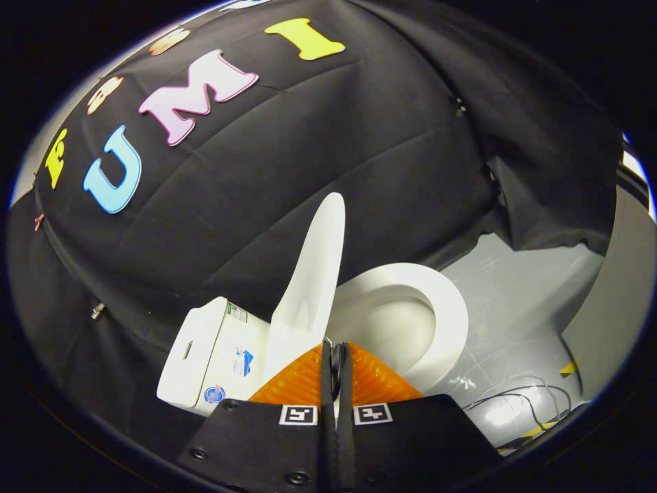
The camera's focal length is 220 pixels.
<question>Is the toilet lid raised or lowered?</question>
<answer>Raised</answer>
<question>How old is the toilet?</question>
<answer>The photo can't show how old the toilet is.</answer>
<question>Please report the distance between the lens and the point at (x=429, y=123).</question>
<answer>24.3 inches</answer>
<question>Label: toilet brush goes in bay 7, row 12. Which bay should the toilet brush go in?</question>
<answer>Bay 7</answer>
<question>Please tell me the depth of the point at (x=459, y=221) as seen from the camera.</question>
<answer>33.1 inches</answer>
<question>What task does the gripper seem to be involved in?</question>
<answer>Handling or cleaning a toilet</answer>
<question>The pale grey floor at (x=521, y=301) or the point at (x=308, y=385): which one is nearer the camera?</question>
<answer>the point at (x=308, y=385)</answer>
